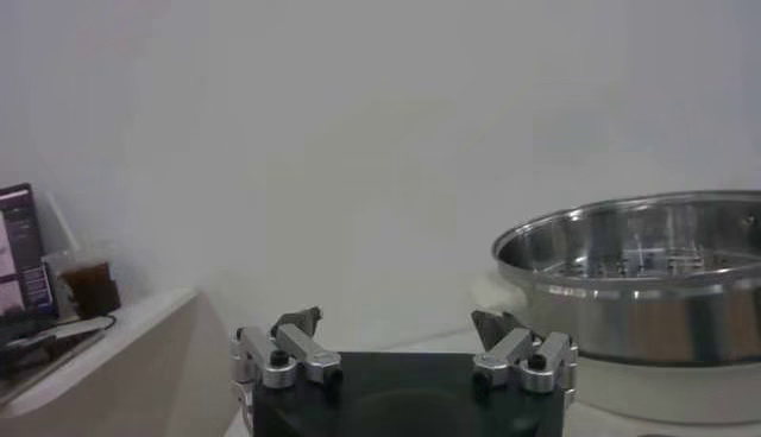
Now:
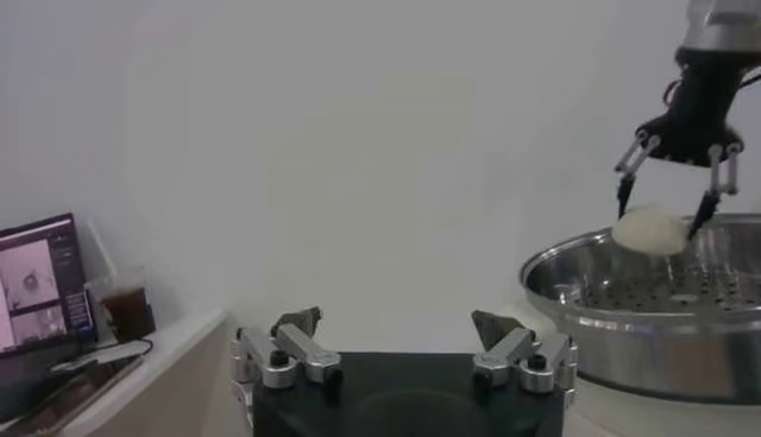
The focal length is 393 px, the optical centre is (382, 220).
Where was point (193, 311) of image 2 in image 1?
[161, 288]
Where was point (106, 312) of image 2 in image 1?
[66, 287]
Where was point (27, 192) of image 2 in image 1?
out of view
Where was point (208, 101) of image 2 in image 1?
[178, 69]
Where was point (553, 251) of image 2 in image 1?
[527, 227]
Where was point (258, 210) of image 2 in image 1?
[230, 184]
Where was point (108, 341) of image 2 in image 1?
[69, 317]
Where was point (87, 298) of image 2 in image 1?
[46, 273]
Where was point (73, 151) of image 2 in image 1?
[30, 117]
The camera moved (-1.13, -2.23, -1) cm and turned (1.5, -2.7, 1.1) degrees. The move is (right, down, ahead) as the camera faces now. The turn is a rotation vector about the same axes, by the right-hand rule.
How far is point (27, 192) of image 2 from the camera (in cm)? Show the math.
In image 1: out of view, so can't triangulate
Estimated depth ≈ 74.4 cm
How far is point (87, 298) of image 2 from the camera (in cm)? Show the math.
In image 1: (46, 273)
Lens distortion: small
Corrected for the turn = (46, 273) rotated by (-1.5, 2.7, -1.1) degrees = (77, 287)
Shift in y = 287 - 298 = -11 px
Pixels from centre = 287 - 220 = 67 px
Depth = (focal length * move down - pixels from centre * move ahead) / shift = (393 * (-2.23) - 67 * (-1)) / (-11) = (-876.39 - (-67)) / (-11) = -809.39 / (-11) = 73.6 cm
